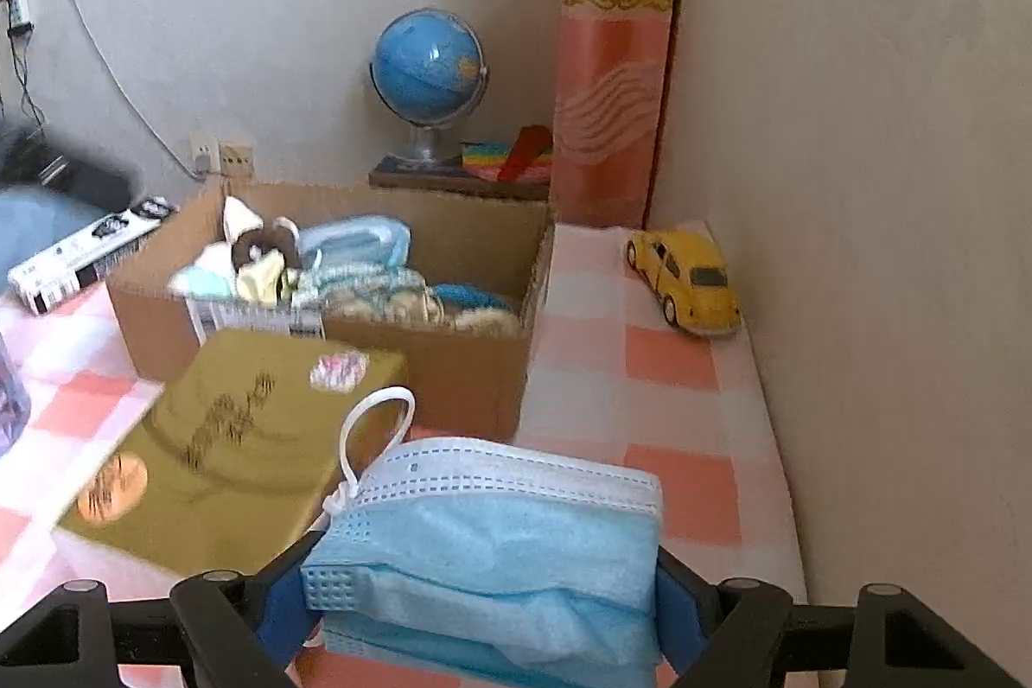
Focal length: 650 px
**Placing cropped thumbnails of the yellow toy car at (681, 264) and the blue face mask at (465, 557) side by side in their original left-to-right order, which would be at the right end, the yellow toy car at (681, 264) or the blue face mask at (465, 557)?**
the yellow toy car

**If x runs from the photo's left edge rightward, is the yellow toy car at (681, 264)'s x minus the blue face mask at (465, 557)'s x positive?**
yes

**If I'm setting the globe at (427, 58) down, will it need less room than the yellow toy car at (681, 264)?**
no

**If the globe at (427, 58) is ranked as less distant from the camera than the blue face mask at (465, 557), is that ranking correct or wrong?**
wrong

